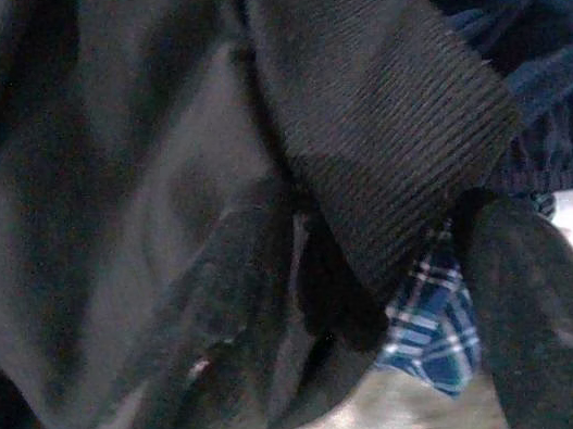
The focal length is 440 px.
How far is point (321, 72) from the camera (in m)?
0.100
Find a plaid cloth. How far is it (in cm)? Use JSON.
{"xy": [433, 342], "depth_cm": 12.6}
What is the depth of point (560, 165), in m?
0.139
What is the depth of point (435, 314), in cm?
12.1
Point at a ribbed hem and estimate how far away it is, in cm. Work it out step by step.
Position in the image: (394, 120)
Edge pixels: (273, 125), (443, 21)
Size in the image = √((443 - 273)² + (125 - 21)²) = 199 px
Actual size ≈ 4.5 cm
Distance from the camera = focal length · actual size / size in the image = 440 · 4.5 / 199 = 9.9 cm
